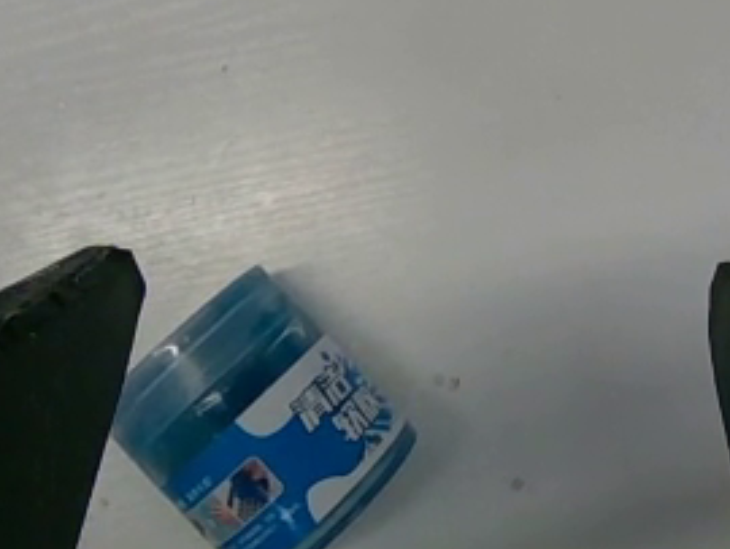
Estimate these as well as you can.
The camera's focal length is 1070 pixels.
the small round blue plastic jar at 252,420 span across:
6.9 centimeters.
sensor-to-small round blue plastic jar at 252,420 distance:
28.2 centimeters.
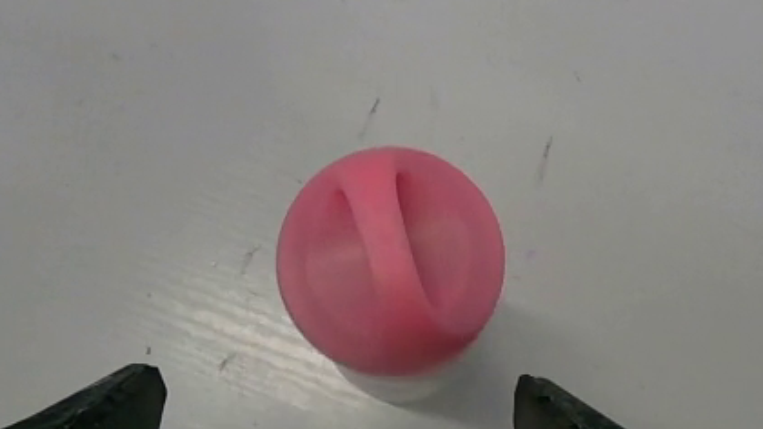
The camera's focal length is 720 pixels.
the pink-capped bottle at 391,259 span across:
4.1 centimeters.
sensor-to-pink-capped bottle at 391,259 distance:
11.7 centimeters.
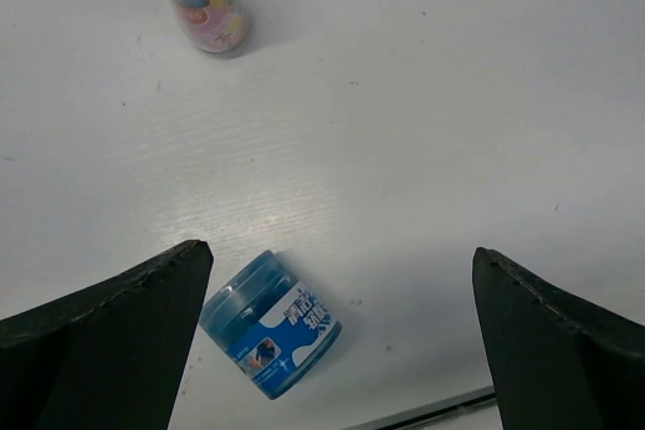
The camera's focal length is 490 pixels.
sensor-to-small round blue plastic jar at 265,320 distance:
28.3 centimeters.
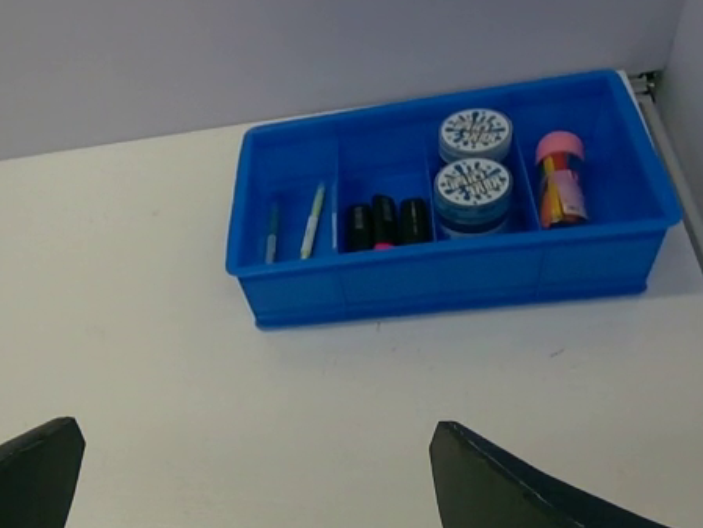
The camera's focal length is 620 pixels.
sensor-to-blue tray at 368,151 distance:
62.0 centimeters.
